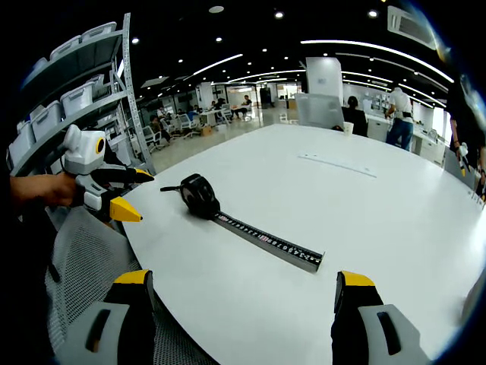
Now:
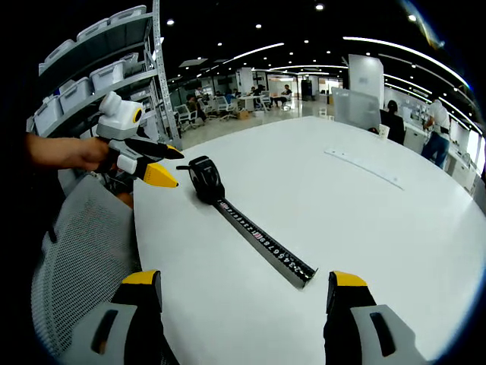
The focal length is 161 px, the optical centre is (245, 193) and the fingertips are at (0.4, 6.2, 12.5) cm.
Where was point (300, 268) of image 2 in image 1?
[309, 256]
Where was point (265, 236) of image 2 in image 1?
[271, 237]
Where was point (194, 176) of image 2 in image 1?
[188, 195]
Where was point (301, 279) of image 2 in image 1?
[314, 264]
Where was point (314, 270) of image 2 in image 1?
[321, 254]
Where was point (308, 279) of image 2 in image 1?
[319, 262]
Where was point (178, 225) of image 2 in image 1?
[182, 244]
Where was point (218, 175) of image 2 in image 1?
[212, 190]
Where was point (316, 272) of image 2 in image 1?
[324, 255]
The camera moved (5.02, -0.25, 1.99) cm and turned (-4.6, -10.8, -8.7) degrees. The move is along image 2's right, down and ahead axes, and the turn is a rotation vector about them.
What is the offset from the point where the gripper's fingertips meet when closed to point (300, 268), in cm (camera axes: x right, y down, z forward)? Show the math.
In image 1: (309, 256)
Lens distortion: significant, but it mostly cancels in the depth
Without the rotation = (309, 256) rotated by (4.6, 10.8, 8.7) degrees = (334, 258)
Shift in x = 334 − 300 = 34 px
Pixels from centre = 334 − 245 = 89 px
Depth = (focal length × move right − pixels from centre × move ahead) ÷ shift = (161 × 5.02 − 89 × 1.99) ÷ 34 = (808.22 − 177.11) ÷ 34 = 631.11 ÷ 34 = 18.6 cm
Right of the camera ≈ 7.2 cm
Down from the camera ≈ 9.9 cm
From the fingertips = (right, down, depth) − fingertips = (7.2, 9.9, 18.6) − (0.4, 6.2, 12.5) = (6.8, 3.7, 6.1) cm
Between the fingers? no
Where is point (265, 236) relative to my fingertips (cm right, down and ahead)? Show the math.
In image 1: (271, 237)
Lens distortion: small
Without the rotation = (271, 237) rotated by (4.6, 10.8, 8.7) degrees = (296, 231)
Shift in x = 296 − 265 = 31 px
Pixels from centre = 296 − 245 = 51 px
Depth = (focal length × move right − pixels from centre × move ahead) ÷ shift = (161 × 5.02 − 51 × 1.99) ÷ 31 = (808.22 − 101.49) ÷ 31 = 706.73 ÷ 31 = 22.8 cm
Right of the camera = (x − centre x) × depth ÷ focal length = (265 − 245) × 22.8 ÷ 161 = 2.8 cm
Down from the camera = (y − centre y) × depth ÷ focal length = (236 − 193) × 22.8 ÷ 161 = 6.1 cm
From the fingertips = (right, down, depth) − fingertips = (2.8, 6.1, 22.8) − (0.4, 6.2, 12.5) = (2.4, -0.1, 10.3) cm
Between the fingers? no
